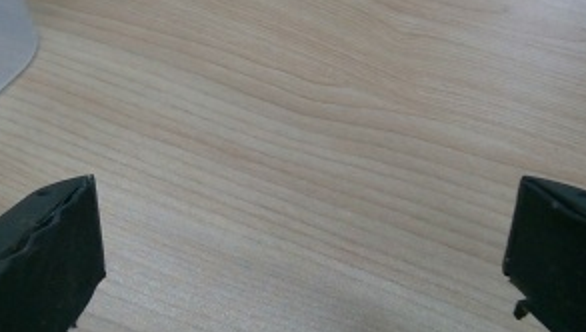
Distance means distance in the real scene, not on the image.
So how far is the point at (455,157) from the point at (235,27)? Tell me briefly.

That's roughly 114 mm.

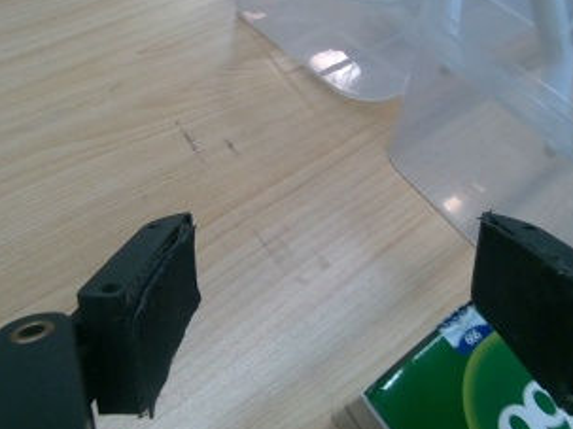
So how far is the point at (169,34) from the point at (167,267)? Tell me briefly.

That's roughly 298 mm.

